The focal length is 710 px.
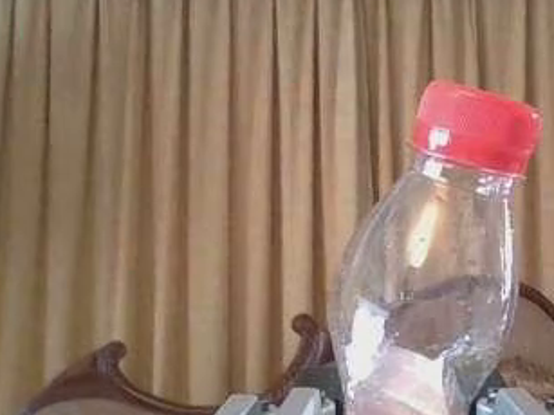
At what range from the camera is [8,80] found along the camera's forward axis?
2840 millimetres

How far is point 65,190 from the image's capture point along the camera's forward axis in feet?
9.076

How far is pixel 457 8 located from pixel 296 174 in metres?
0.919

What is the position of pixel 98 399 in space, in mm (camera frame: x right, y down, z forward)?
(-506, 554, 2089)

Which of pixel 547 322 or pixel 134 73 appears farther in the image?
pixel 134 73

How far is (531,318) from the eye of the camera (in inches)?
77.03

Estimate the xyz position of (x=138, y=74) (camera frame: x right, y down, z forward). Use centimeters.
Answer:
(-52.1, -50.7, 279.5)

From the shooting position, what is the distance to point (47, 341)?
270.4 centimetres

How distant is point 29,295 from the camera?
273.3 cm

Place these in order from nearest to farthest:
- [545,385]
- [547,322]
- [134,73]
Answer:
[545,385], [547,322], [134,73]

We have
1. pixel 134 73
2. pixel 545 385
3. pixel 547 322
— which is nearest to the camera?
pixel 545 385

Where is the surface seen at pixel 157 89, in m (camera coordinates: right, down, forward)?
(-0.444, -0.450, 2.774)

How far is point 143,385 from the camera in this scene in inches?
103.01

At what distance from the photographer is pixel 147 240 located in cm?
270.9

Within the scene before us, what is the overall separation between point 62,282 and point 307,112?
3.639 feet

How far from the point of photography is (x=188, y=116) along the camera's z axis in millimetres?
2751

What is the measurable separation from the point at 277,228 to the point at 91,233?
0.697m

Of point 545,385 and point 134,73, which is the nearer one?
point 545,385

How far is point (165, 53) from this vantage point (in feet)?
9.148

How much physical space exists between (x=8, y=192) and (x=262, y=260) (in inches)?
39.14

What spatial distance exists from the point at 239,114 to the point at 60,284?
91.6 centimetres

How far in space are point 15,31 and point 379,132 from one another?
1.460 metres
